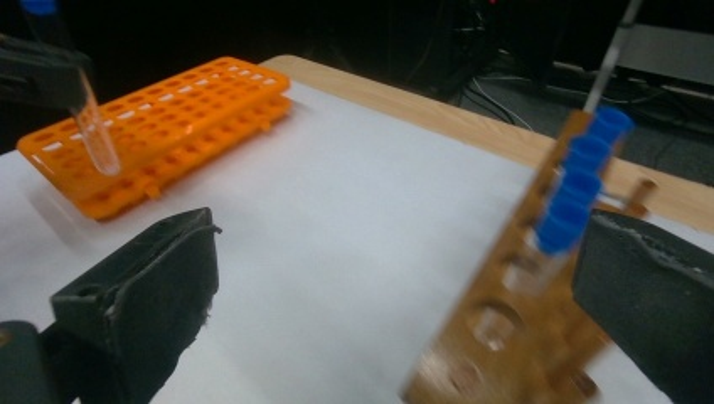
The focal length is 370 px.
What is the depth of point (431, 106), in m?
0.484
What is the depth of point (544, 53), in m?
1.493
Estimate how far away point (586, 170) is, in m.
0.164
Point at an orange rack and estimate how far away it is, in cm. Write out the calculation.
Position in the image: (174, 123)
Edge pixels: (51, 183), (287, 89)
Size in pixels = √((287 − 51)² + (183 − 89)²) = 254 px
True size ≈ 23.2 cm
Distance = focal length × true size ÷ size in pixels = 370 × 23.2 ÷ 254 = 33.8 cm
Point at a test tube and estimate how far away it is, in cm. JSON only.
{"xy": [46, 22], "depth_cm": 17.6}
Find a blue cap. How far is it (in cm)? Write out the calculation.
Position in the image: (561, 224)
Edge pixels: (545, 253), (575, 203)
Size in pixels = √((575 − 545)² + (253 − 203)²) = 58 px
True size ≈ 2.2 cm
Distance = focal length × true size ÷ size in pixels = 370 × 2.2 ÷ 58 = 14.0 cm
